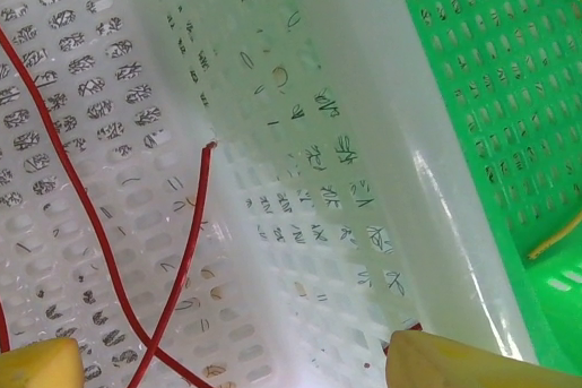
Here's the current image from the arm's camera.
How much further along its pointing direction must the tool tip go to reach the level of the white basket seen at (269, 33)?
Still 1.6 inches.
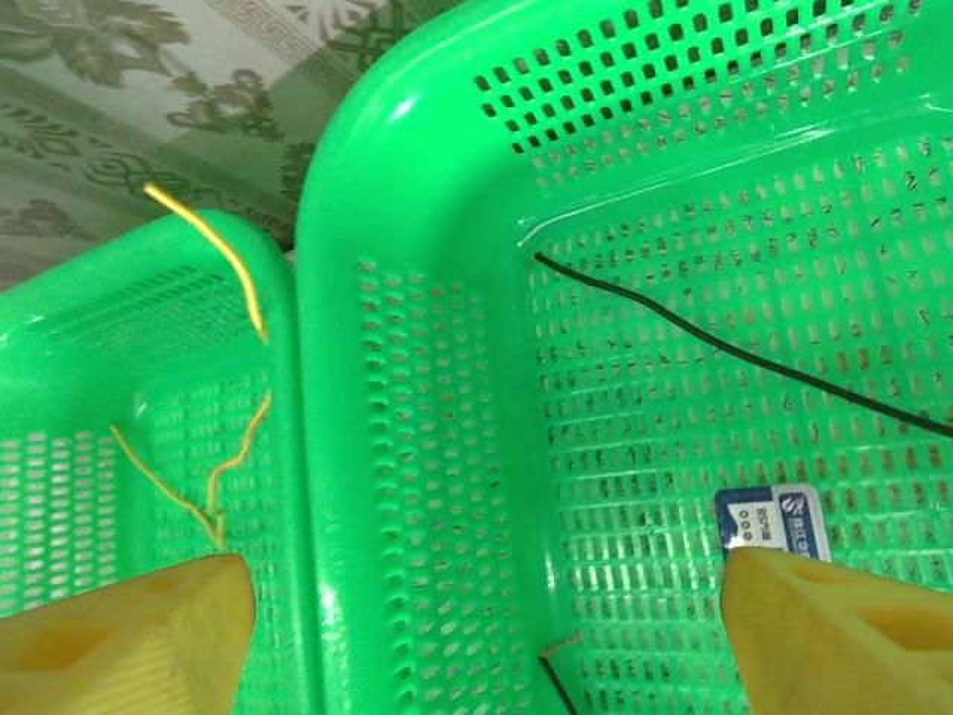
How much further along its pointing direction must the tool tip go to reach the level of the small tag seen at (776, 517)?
Still 3.7 inches.
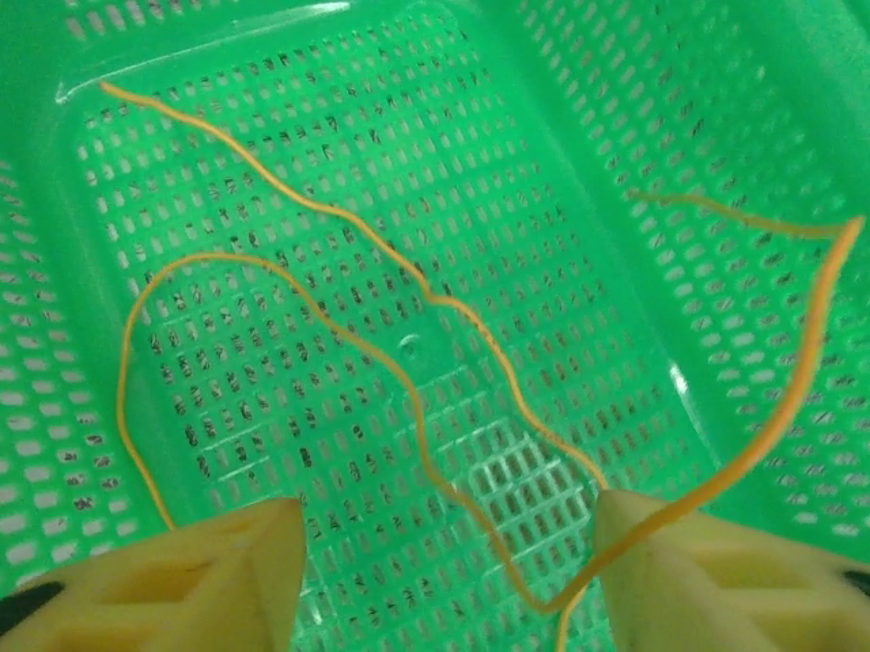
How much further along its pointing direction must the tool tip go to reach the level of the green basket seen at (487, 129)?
Still 6.7 inches.
